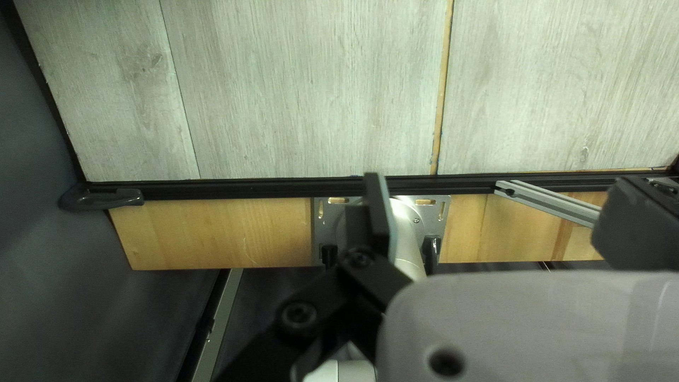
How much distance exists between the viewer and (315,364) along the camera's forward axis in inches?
3.82

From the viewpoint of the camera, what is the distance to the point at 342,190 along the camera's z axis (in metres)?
0.51

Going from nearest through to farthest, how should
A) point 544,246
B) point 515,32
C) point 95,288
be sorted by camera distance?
point 515,32 < point 95,288 < point 544,246

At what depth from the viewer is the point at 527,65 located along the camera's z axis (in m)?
0.43

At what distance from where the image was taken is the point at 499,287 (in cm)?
7.8

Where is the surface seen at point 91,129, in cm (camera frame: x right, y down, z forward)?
(-30.9, -7.7, 48.0)

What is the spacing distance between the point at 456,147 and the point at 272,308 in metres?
0.51

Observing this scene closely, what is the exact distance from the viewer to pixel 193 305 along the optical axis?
0.72 meters

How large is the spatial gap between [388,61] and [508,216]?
276mm

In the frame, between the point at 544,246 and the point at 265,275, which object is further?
the point at 265,275

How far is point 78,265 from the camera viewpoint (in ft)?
1.62

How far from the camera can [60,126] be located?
1.579 feet

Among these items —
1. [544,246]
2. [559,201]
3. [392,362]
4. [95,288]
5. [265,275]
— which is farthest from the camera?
[265,275]

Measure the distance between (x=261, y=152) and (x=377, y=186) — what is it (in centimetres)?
37.9

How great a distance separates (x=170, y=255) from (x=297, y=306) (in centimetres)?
54.3

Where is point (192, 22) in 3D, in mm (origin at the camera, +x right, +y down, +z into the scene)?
(-158, -184, 416)

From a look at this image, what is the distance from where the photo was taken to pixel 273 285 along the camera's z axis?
0.83 meters

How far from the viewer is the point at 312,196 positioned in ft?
1.67

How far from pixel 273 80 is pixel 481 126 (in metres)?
0.26

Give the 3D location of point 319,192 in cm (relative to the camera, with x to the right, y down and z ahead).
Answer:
(-2.3, 0.2, 50.5)

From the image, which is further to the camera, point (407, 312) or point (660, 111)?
point (660, 111)

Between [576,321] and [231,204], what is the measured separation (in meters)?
0.50

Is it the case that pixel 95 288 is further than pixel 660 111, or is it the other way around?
pixel 95 288
